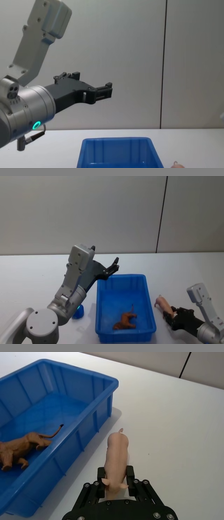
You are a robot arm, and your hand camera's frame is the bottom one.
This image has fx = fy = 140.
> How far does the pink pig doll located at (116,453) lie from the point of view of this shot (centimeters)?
17.1 cm.
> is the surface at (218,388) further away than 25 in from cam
No.
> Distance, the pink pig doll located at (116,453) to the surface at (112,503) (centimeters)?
7.0 cm.
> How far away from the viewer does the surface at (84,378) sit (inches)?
10.2 in.
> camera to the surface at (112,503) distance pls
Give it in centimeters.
11.0 cm.
